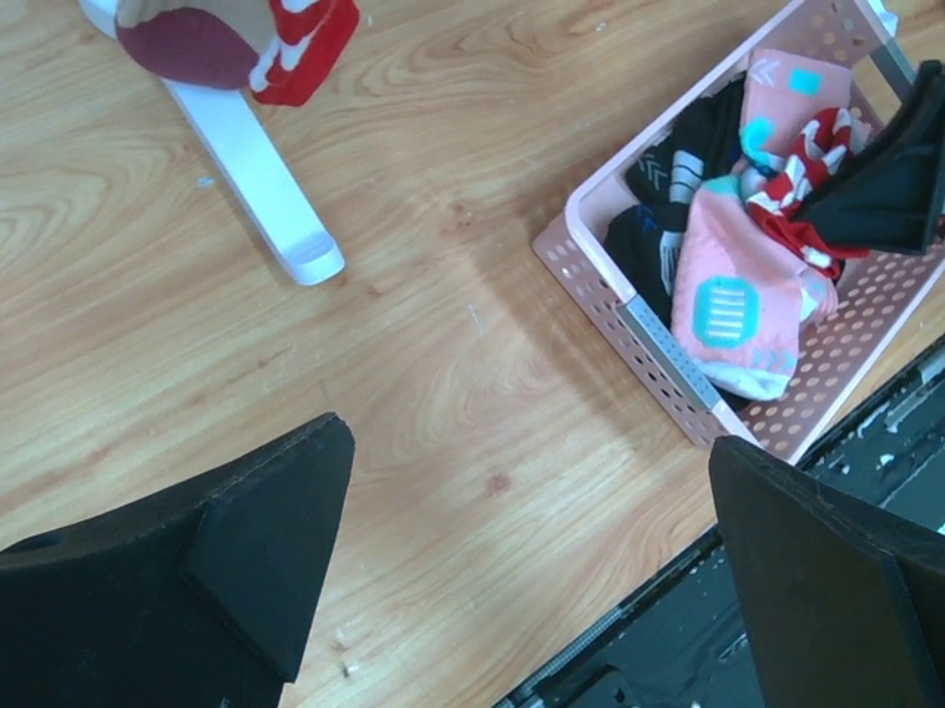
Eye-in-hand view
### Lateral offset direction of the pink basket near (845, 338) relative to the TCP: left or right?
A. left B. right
B. right

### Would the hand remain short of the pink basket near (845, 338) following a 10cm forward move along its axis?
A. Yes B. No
A. Yes

